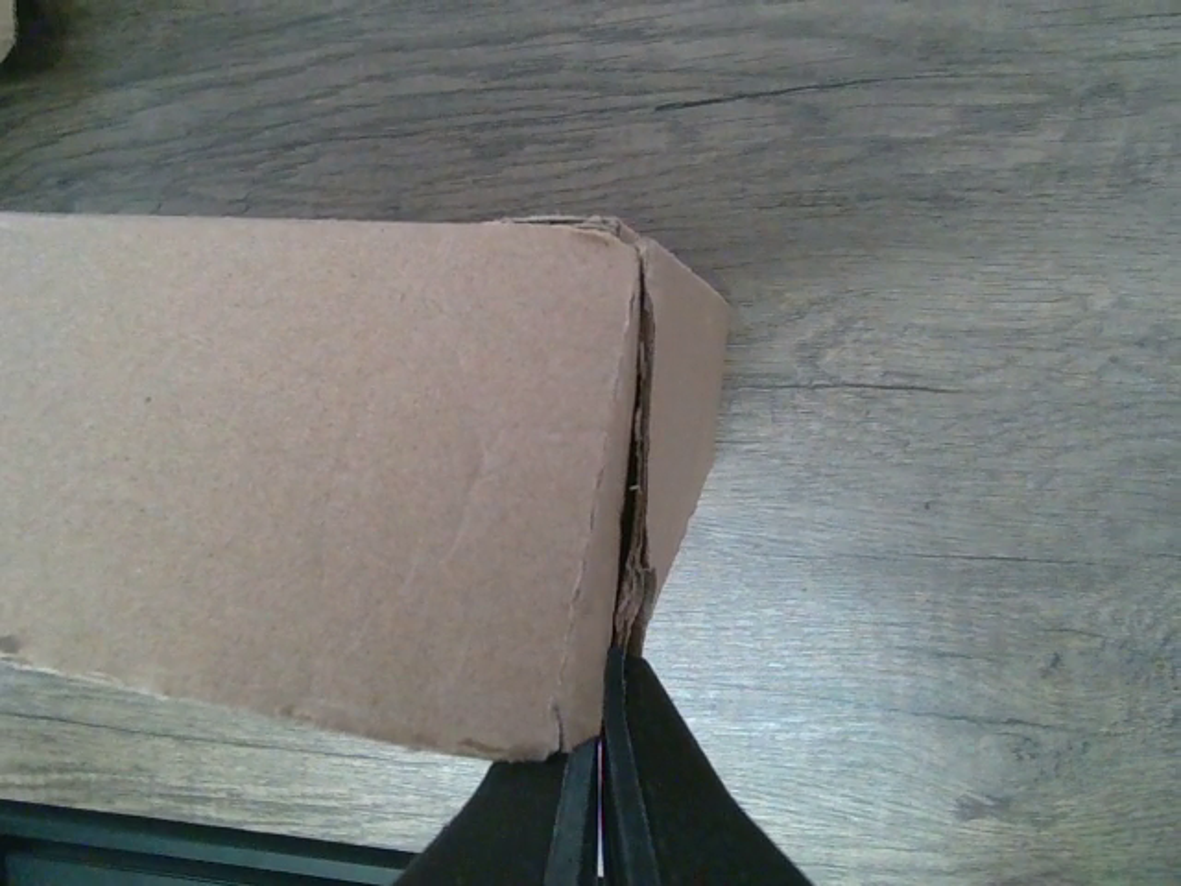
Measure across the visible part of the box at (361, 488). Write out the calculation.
Physical size ≈ 5.9 cm
Endpoints: (360, 732), (363, 223)
Apparent size = √((363 - 360)² + (732 - 223)²) = 509 px
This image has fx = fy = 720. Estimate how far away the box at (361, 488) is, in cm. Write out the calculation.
Distance = focal length × physical size / apparent size = 720 × 5.9 / 509 = 8.3 cm
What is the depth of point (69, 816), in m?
0.352
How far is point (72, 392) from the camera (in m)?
0.090
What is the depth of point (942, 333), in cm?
24.5
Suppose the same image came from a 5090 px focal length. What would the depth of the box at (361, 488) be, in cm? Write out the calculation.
Distance = focal length × physical size / apparent size = 5090 × 5.9 / 509 = 59.0 cm
